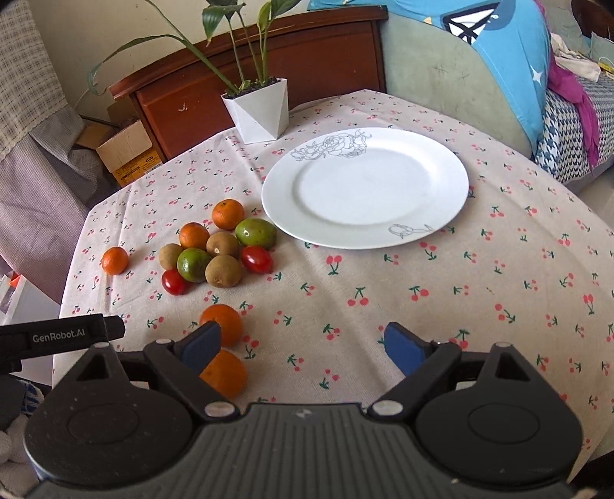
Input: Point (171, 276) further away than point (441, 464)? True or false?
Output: True
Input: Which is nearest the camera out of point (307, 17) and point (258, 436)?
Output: Point (258, 436)
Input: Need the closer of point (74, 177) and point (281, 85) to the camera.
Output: Point (281, 85)
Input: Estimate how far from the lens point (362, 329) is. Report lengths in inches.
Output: 7.1 inches
